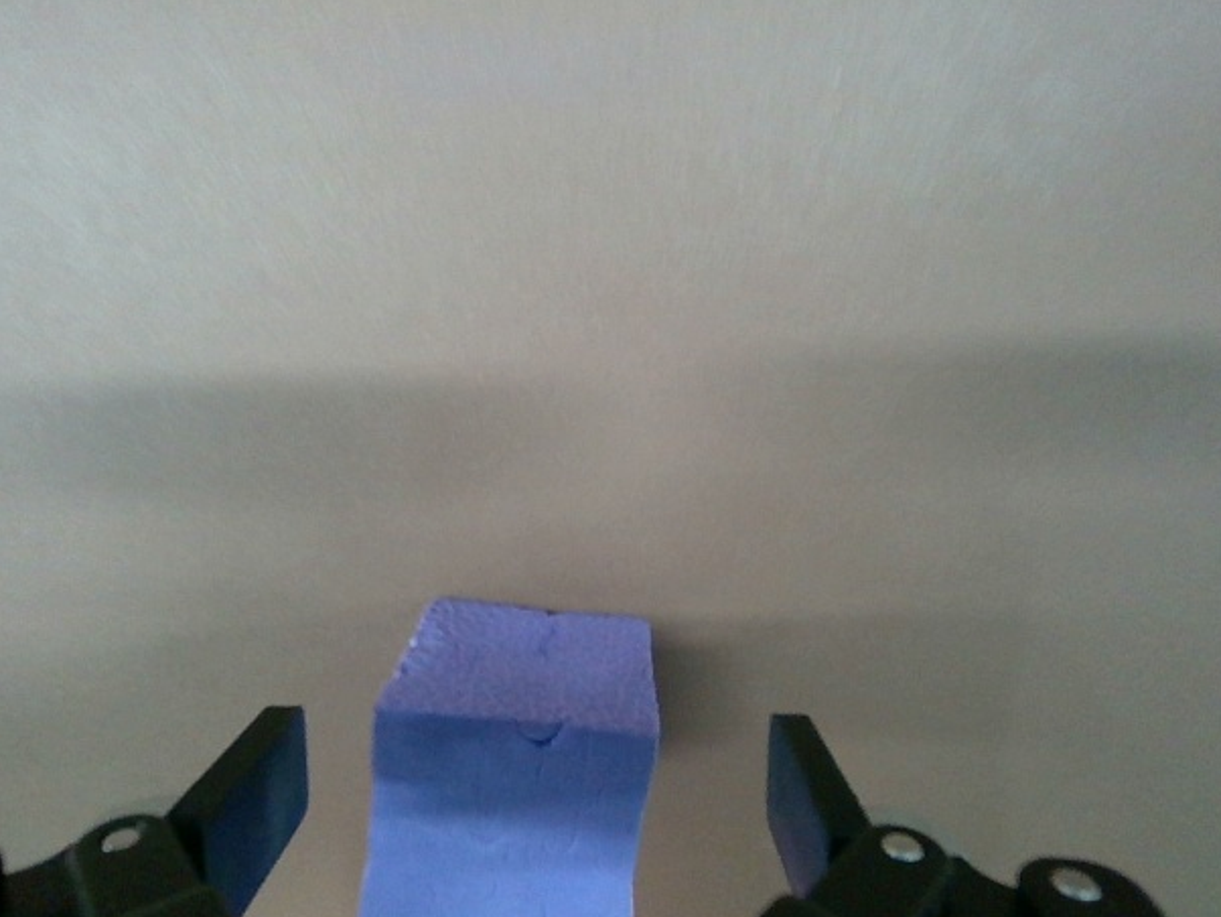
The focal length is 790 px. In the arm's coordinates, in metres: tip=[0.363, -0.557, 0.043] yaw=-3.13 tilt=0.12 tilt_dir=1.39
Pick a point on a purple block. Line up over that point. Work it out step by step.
Purple block: at (516, 715)
Going straight down, the gripper lands at: (539, 752)
Offset right in the image: about -0.004 m
Offset up in the image: about 0.013 m
Image right, in the arm's axes = (cos(yaw), sin(yaw)) = (cos(-3.13), sin(-3.13)) = (-1.000, -0.012)
Image up, in the arm's axes = (-sin(yaw), cos(yaw)) = (0.012, -1.000)
Move = offset right * image right + offset up * image up = -0.004 * (-1.000, -0.012) + 0.013 * (0.012, -1.000) = (0.004, -0.013) m
Target = tip + move = (0.363, -0.557) + (0.004, -0.013) = (0.367, -0.570) m
Distance to move = sqrt(0.004^2 + (-0.013)^2) = 0.014 m
Already lined up (within 0.02 m)? 0.014 < 0.02, so yes
